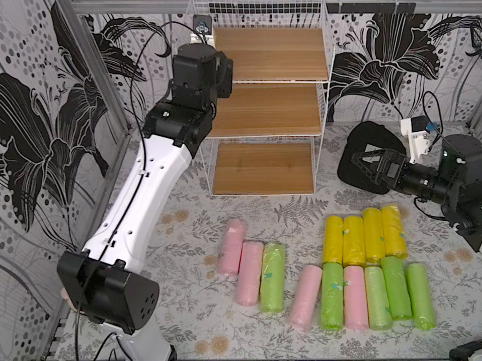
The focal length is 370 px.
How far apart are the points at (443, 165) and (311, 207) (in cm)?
49.1
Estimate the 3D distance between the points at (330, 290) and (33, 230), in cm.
68.5
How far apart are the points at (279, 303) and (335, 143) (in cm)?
55.0
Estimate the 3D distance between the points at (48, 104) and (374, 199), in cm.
87.2
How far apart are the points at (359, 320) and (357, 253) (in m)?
0.154
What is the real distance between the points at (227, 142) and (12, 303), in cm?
66.6
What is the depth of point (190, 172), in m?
1.109
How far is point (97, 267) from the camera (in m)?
0.506
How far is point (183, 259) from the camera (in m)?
0.938
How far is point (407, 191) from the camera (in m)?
0.667
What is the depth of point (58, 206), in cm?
92.0
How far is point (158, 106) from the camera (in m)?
0.538
